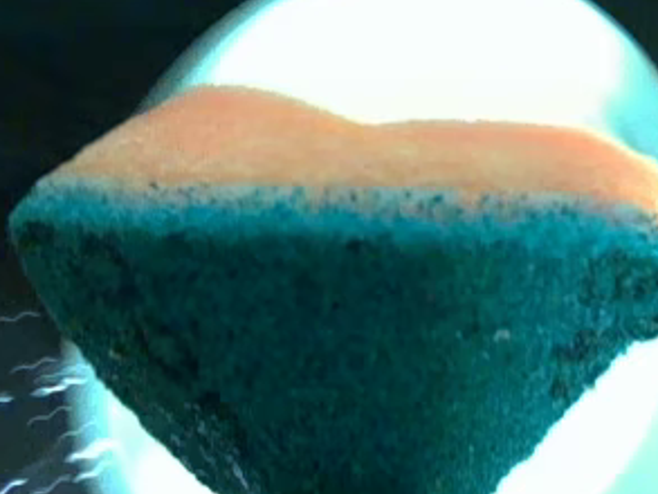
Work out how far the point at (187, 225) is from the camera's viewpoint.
I'd estimate 0.063 meters.
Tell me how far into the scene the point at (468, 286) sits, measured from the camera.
Looks like 0.061 meters.
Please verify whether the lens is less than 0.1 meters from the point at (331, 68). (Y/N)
N.
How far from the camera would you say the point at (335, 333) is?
Close to 0.063 meters.
